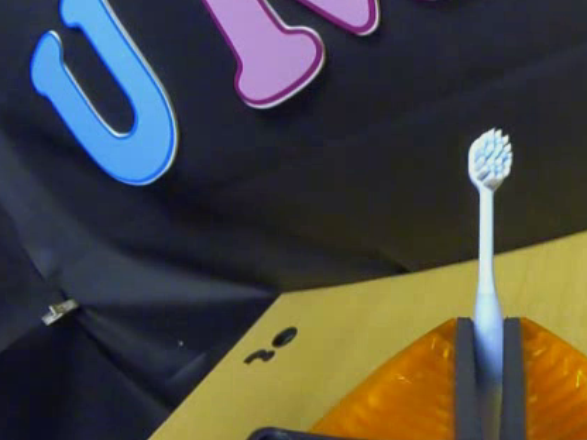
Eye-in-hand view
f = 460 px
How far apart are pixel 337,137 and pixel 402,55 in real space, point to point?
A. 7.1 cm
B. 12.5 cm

B. 12.5 cm

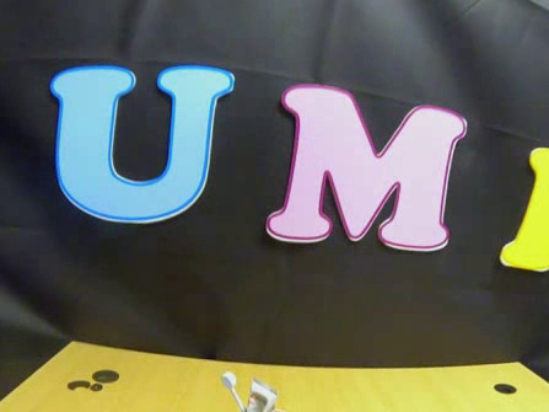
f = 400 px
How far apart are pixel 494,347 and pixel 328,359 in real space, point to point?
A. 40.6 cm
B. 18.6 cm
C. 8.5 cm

A. 40.6 cm

